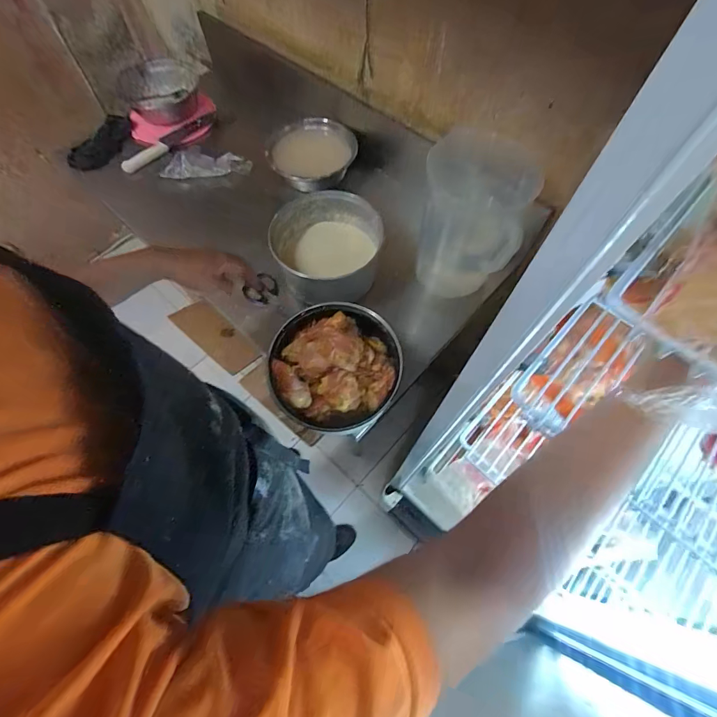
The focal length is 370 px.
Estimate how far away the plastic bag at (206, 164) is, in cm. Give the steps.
Endpoints: (160, 172), (251, 162)
True span: about 25.8 cm
Span in pixels = sqrt((251 - 160)^2 + (172 - 162)^2) = 92 px
Distance from the camera = focal length * true span / span in pixels = 370 * 25.8 / 92 = 103.8 cm
